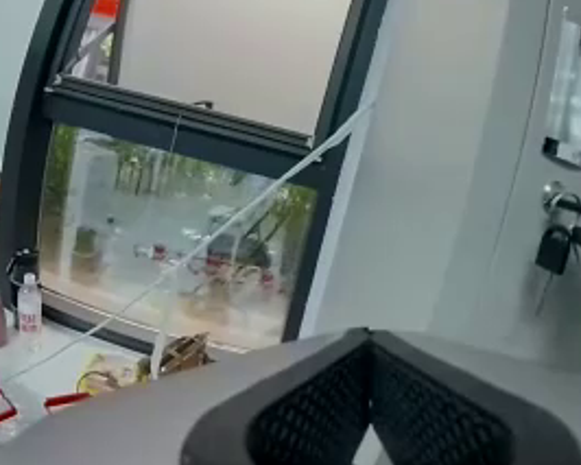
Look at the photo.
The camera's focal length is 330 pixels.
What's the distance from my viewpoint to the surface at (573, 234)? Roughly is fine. Roughly 15 centimeters
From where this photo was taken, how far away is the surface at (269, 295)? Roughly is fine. Roughly 118 centimeters
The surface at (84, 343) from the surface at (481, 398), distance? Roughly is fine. Roughly 114 centimeters
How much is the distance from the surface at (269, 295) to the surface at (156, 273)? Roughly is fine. Roughly 40 centimeters
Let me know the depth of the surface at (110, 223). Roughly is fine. Roughly 114 centimeters
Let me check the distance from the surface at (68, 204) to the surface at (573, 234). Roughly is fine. Roughly 138 centimeters
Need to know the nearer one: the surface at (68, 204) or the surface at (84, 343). The surface at (84, 343)
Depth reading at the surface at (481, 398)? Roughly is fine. Roughly 7 centimeters
